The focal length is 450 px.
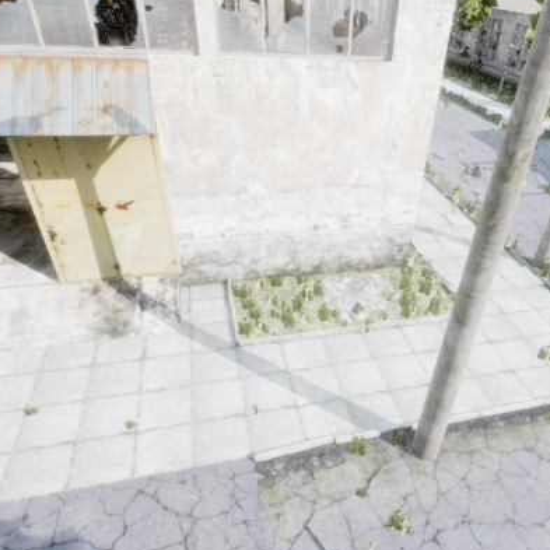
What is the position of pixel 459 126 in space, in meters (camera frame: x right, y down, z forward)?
(11.12, -8.75, 26.53)

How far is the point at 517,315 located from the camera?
1108 cm

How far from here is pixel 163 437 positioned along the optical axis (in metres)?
8.29

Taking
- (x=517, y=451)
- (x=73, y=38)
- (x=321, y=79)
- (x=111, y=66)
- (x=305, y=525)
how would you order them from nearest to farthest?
1. (x=305, y=525)
2. (x=517, y=451)
3. (x=111, y=66)
4. (x=321, y=79)
5. (x=73, y=38)

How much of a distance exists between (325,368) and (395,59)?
701 centimetres

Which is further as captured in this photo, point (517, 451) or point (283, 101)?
point (283, 101)

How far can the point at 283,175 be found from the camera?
36.9 feet

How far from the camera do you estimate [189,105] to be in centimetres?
1018

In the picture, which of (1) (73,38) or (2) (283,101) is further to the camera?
(1) (73,38)

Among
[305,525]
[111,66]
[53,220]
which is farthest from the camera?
[53,220]

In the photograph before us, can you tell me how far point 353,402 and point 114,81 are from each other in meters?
7.60

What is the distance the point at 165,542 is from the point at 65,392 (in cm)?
402

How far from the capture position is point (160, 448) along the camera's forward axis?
8078 mm

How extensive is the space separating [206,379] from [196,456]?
74.4 inches

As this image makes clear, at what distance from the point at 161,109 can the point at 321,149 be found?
11.7 feet

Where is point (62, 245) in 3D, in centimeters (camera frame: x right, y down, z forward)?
(-486, -60, 1139)

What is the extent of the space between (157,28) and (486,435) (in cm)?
5837

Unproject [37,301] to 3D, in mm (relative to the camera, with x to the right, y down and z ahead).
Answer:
(-5529, 719, 11493)

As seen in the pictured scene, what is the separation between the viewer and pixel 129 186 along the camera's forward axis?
1089 cm

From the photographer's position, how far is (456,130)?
2576cm

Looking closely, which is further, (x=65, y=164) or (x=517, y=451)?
(x=65, y=164)

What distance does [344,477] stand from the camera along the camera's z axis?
7.31 m

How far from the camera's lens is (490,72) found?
36454 millimetres
